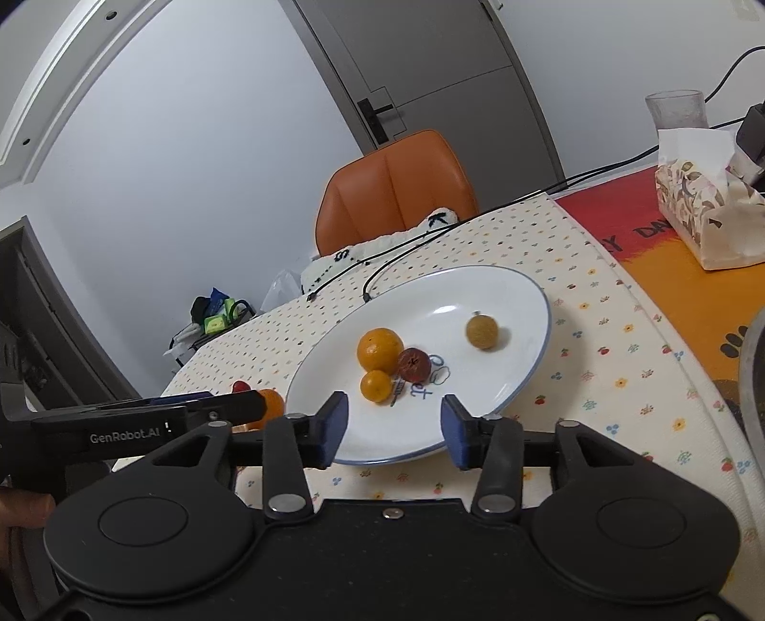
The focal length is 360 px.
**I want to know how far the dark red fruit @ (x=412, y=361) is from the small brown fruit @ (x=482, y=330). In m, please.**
roughly 0.055m

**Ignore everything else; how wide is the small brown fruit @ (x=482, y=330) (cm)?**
Looks like 2.3cm.

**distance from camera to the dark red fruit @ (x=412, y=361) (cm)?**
Maybe 25.9cm.

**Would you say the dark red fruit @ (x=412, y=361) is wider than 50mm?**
No.

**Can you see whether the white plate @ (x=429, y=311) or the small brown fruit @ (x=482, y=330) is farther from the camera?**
The white plate, I'd say.

